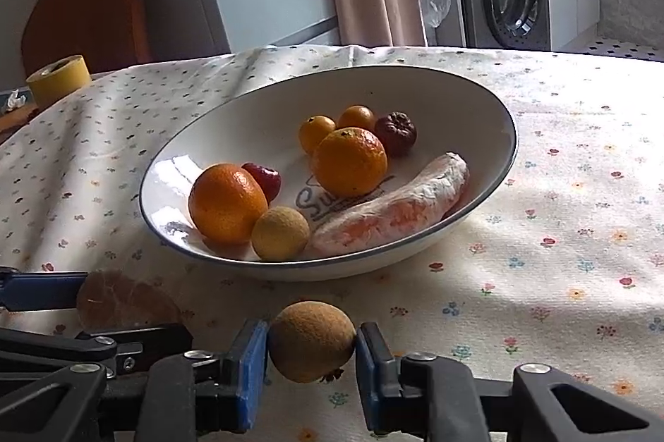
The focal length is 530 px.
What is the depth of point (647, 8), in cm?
208.4
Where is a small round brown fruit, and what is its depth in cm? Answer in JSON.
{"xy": [312, 341], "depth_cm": 12.8}
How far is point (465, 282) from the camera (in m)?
0.226
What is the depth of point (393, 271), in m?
0.242
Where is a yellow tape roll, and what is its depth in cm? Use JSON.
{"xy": [58, 78], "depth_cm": 57.3}
